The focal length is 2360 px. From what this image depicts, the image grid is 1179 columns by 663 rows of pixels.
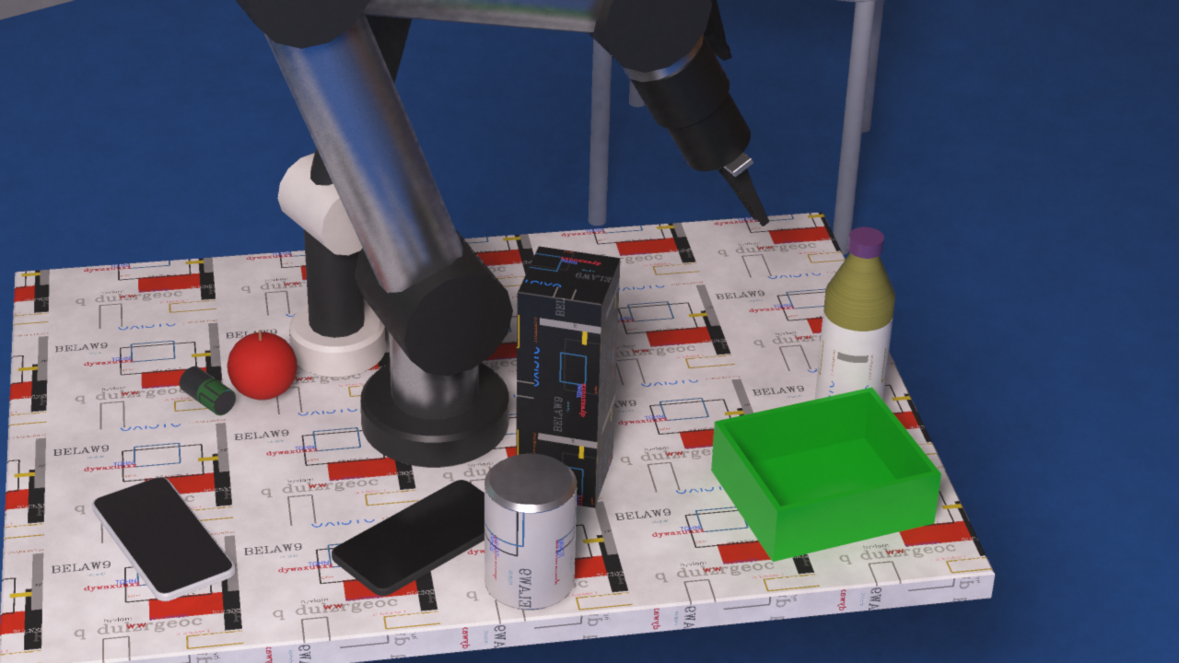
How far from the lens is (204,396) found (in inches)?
83.23

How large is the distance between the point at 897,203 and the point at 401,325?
1888mm

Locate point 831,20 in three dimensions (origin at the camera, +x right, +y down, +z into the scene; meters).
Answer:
(0.435, -0.560, 4.250)

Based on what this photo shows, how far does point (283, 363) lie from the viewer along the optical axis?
2.115 m

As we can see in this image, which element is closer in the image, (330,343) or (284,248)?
(330,343)

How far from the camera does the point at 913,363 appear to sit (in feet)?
11.127

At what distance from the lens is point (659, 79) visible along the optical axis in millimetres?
2016

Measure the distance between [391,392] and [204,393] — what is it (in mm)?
170

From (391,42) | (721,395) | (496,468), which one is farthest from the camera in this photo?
(721,395)

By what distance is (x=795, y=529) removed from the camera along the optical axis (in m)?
1.964

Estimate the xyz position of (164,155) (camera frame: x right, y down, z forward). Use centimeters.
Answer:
(-68.7, -28.5, 381.3)

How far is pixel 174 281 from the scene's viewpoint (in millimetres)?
2297

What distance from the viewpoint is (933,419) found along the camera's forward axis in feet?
10.771

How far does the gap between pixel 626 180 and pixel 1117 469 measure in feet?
3.207

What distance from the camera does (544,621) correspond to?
1916mm

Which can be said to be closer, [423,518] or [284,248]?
[423,518]

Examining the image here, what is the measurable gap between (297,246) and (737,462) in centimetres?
170.9
